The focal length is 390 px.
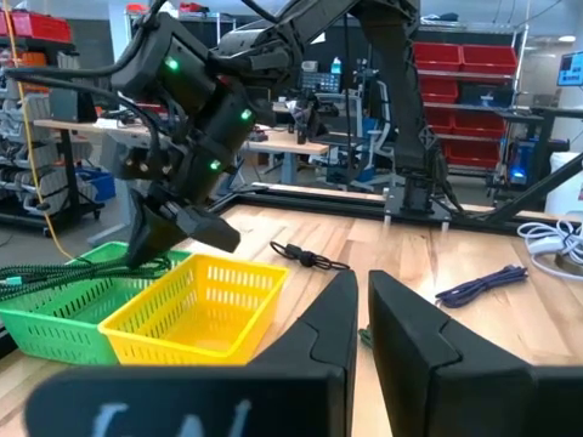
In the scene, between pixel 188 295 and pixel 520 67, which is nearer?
pixel 188 295

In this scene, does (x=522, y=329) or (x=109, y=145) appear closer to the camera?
(x=109, y=145)

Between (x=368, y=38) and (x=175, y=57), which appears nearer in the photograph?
(x=175, y=57)

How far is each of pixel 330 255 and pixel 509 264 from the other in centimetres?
29.1

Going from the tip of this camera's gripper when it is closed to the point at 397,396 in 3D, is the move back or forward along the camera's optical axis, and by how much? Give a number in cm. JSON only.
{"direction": "back", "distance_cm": 3.2}

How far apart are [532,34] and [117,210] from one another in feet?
15.260

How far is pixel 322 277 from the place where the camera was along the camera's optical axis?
55.7cm

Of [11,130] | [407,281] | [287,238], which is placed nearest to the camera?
[407,281]

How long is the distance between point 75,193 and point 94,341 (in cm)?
311.5

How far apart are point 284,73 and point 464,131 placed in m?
4.688

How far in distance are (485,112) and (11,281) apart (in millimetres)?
4838

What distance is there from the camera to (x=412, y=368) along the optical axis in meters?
0.067

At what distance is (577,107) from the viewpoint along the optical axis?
3446 mm

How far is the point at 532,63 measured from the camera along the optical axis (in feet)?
13.624

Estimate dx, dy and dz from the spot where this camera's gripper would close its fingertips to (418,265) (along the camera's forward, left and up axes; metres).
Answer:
(0.490, -0.178, -0.053)

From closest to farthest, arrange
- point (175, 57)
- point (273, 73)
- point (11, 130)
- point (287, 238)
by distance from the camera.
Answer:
point (175, 57) → point (273, 73) → point (287, 238) → point (11, 130)

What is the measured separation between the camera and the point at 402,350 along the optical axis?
0.236ft

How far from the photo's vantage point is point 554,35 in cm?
403.8

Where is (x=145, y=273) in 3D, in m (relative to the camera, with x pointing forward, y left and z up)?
(0.431, 0.154, -0.059)

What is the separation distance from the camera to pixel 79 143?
3.075 metres

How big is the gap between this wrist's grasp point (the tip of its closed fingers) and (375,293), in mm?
16

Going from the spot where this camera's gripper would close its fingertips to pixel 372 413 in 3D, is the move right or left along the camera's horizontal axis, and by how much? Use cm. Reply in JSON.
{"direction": "right", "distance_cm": 4.7}

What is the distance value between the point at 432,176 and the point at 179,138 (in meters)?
0.511

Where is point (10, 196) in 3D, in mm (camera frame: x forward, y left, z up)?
(3164, 2114, 168)

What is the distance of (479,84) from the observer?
14.342 feet

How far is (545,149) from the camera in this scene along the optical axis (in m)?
3.299

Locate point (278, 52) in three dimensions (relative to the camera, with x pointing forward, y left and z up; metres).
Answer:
(0.386, 0.012, 0.161)
